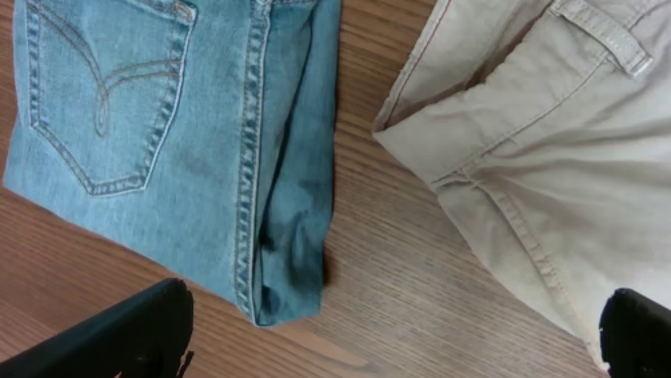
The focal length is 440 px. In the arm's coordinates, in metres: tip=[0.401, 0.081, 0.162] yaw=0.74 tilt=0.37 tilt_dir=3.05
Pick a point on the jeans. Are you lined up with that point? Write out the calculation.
Jeans: at (178, 7)
Where the gripper would land: (469, 159)
Error right in the image ≈ -0.158 m
Error up in the image ≈ 0.082 m
Image right, in the arm's axes = (cos(yaw), sin(yaw)) = (cos(0.74), sin(0.74)) = (0.738, 0.674)
Image up, in the arm's axes = (-sin(yaw), cos(yaw)) = (-0.674, 0.738)
Move = error right × image right + error up × image up = -0.158 × (0.738, 0.674) + 0.082 × (-0.674, 0.738) = (-0.172, -0.046) m
New position = tip + move = (0.401, 0.081) + (-0.172, -0.046) = (0.229, 0.035) m
Length of the move = √((-0.172)² + (-0.046)²) = 0.178 m
Lined up (within 0.02 m)? 0.178 ≥ 0.02, so no
